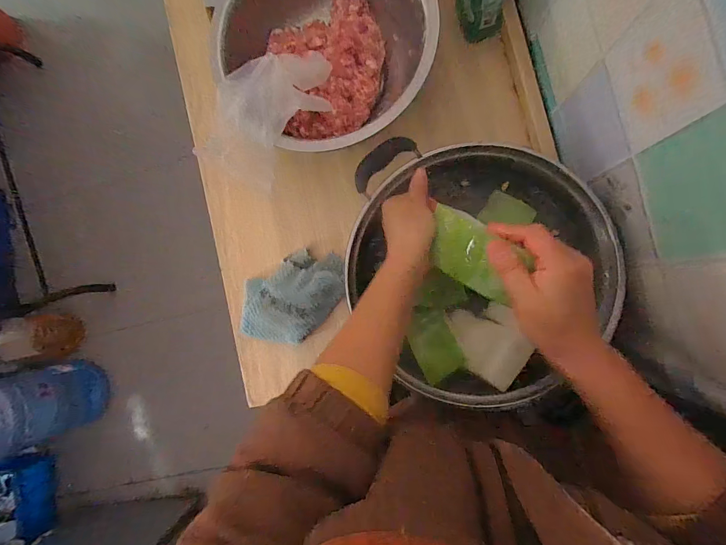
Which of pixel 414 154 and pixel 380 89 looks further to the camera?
pixel 380 89

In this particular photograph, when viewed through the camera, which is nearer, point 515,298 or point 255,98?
point 515,298

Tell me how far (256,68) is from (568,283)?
1.308ft

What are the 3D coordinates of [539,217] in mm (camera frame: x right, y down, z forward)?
(202, -63, 396)

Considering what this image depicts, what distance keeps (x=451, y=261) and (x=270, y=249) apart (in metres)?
0.30

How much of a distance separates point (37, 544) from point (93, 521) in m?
0.16

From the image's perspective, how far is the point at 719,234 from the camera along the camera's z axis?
0.25m

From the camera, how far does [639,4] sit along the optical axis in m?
0.27

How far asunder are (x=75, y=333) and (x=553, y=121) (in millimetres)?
1707

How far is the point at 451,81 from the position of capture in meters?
0.50

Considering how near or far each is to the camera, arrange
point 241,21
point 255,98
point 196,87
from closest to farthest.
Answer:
point 255,98 → point 241,21 → point 196,87

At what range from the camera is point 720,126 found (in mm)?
231

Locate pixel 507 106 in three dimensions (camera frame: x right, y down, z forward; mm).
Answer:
(201, -231, 479)

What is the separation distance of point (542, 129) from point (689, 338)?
288 millimetres

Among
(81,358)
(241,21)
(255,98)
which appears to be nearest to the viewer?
(255,98)

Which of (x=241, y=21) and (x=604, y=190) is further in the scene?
(x=241, y=21)

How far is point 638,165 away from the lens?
31.1 cm

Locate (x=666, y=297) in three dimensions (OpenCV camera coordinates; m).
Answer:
(0.274, 0.023, 0.311)

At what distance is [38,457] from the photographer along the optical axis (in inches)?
51.31

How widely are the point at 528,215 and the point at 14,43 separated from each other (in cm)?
206.1

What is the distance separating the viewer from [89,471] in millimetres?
1350

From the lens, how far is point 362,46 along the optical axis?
46.1 centimetres

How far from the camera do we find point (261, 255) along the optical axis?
1.702 feet
